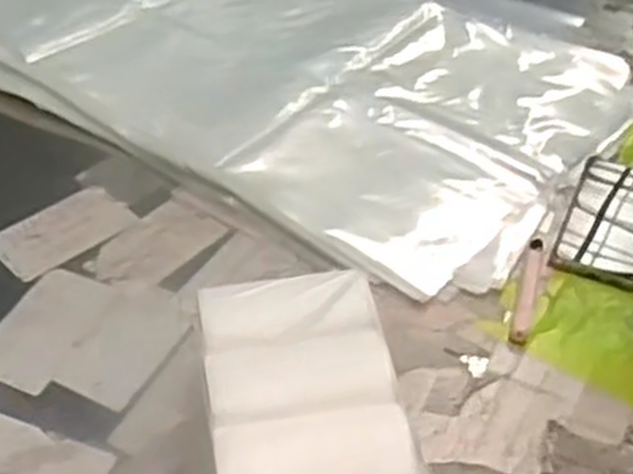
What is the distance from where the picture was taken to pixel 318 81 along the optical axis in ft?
3.20

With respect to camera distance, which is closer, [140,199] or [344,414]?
[344,414]

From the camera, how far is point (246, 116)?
0.93 metres

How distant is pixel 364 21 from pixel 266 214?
1.165 feet

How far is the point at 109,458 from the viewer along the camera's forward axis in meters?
0.66

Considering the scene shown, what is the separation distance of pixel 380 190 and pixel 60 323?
323 millimetres

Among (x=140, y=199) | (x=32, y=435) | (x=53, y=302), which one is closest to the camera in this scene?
(x=32, y=435)

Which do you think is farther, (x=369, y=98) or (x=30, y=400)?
(x=369, y=98)

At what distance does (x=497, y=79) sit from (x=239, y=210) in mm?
357

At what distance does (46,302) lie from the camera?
2.507ft

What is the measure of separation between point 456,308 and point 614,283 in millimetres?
142

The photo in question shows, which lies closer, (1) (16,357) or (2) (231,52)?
(1) (16,357)

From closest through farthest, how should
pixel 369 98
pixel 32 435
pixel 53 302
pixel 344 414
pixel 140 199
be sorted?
pixel 344 414 < pixel 32 435 < pixel 53 302 < pixel 140 199 < pixel 369 98

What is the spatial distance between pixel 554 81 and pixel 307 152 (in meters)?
0.32

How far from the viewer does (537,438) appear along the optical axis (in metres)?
0.69

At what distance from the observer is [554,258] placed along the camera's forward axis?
32.26 inches

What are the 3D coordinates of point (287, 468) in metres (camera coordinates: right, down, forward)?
(-0.018, 0.143, 0.558)

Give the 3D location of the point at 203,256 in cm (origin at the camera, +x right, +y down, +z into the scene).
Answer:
(-10.2, 1.8, 81.6)

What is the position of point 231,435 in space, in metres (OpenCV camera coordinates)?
(-0.054, 0.126, 0.571)

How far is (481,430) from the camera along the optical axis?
689 mm

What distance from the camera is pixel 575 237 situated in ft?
2.75

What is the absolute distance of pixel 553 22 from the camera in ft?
3.77

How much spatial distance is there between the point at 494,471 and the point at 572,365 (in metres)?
0.13
